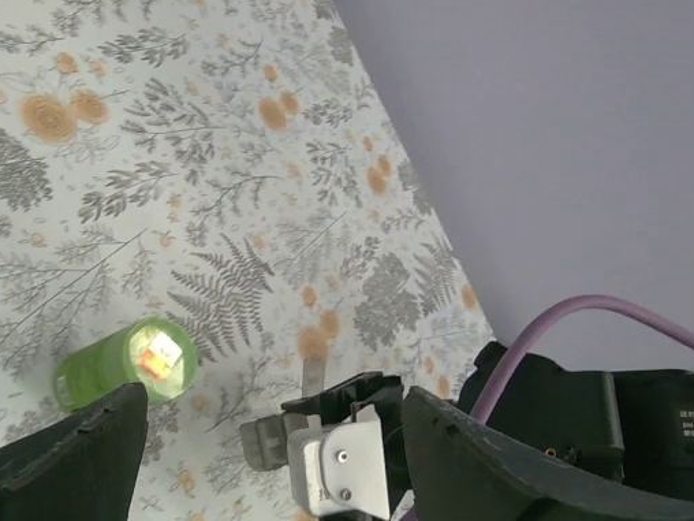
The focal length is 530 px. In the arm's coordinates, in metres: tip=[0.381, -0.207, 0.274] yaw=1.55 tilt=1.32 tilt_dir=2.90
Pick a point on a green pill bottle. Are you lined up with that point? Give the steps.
Green pill bottle: pixel (153, 352)
Where the gripper would land if lowered vertically: (2, 468)
Gap right in the picture ≈ 0.041 m
Gap up in the picture ≈ 0.060 m
Picture right, in the arm's axes = (cos(yaw), sin(yaw)) = (cos(1.55), sin(1.55)) = (0.021, 1.000)
Picture up, in the arm's axes = (-sin(yaw), cos(yaw)) = (-1.000, 0.021)
Move = gap right × picture right + gap up × picture up = 0.041 × (0.021, 1.000) + 0.060 × (-1.000, 0.021) = (-0.059, 0.042) m
Target = tip + move = (0.381, -0.207) + (-0.059, 0.042) = (0.322, -0.165) m
Distance to move = √((-0.059)² + 0.042²) = 0.072 m
Lined up (within 0.02 m)? 0.072 ≥ 0.02, so no
